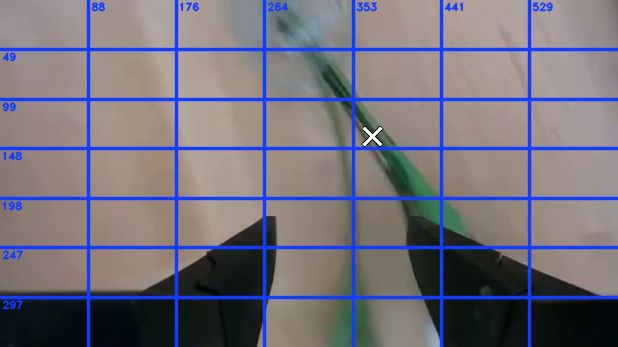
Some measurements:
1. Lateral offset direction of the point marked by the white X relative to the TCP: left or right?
Right
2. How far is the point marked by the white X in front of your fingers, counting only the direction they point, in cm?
11.0 cm
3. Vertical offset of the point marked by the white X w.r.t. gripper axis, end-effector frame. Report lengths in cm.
Up: 0.7 cm
